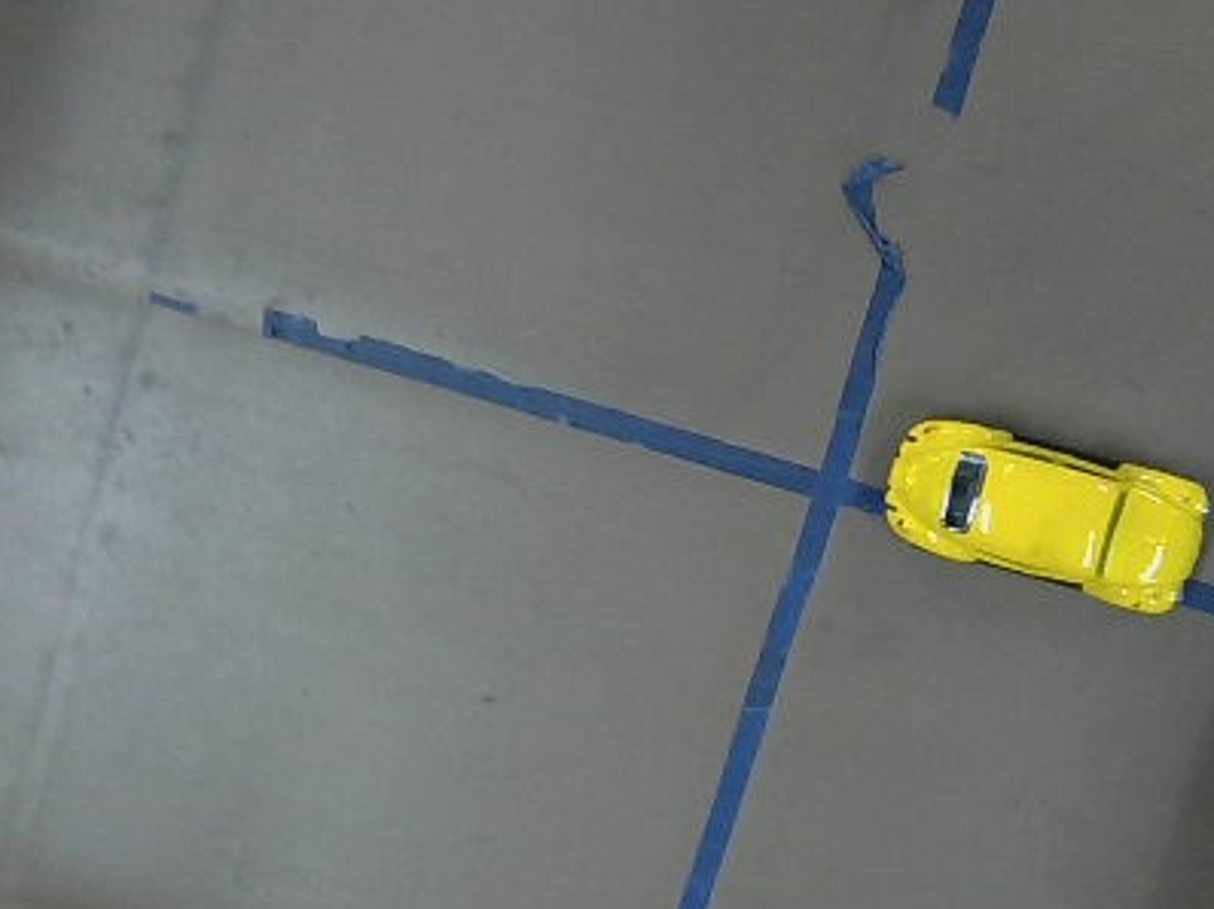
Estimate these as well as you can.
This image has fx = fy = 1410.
**Question:** Along the viewing direction, how far away is the yellow beetle car? (in centimetres)
**Answer:** 48

**Question:** Set the gripper width for the yellow beetle car: how wide is it? (in centimetres)
**Answer:** 4

**Question:** how long is the yellow beetle car actually, not in the image
(in centimetres)
**Answer:** 11

